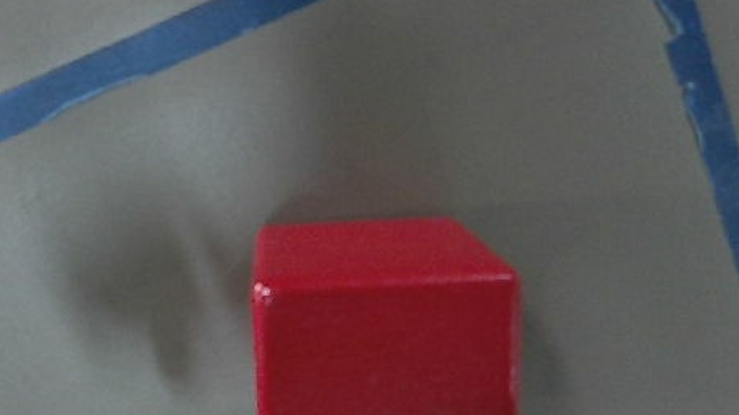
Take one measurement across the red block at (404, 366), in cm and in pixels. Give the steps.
Physical size ≈ 4.7 cm
Edges: (257, 373), (517, 362)
Apparent size = √((517 - 257)² + (373 - 362)²) = 260 px
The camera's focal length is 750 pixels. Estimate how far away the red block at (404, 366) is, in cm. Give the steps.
Distance = focal length · physical size / apparent size = 750 · 4.7 / 260 = 13.6 cm
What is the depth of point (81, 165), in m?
0.178
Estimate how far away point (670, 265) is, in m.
0.187
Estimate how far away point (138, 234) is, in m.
0.181
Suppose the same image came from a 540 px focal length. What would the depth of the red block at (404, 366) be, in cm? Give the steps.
Distance = focal length · physical size / apparent size = 540 · 4.7 / 260 = 9.8 cm
